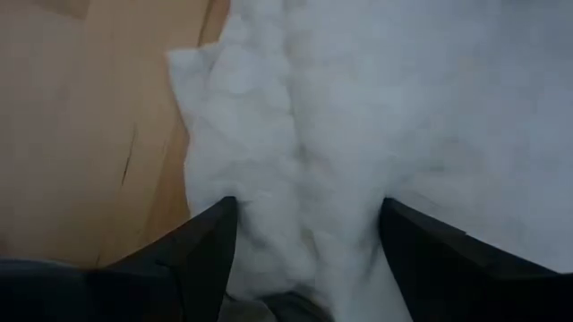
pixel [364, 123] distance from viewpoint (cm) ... 11.5
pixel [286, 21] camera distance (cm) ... 11.8
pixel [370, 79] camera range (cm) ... 11.8
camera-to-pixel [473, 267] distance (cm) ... 6.1
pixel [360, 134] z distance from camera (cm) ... 11.4
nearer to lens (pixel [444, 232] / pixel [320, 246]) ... pixel [444, 232]
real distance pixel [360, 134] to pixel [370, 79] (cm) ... 2.4
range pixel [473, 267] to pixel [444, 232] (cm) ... 1.6
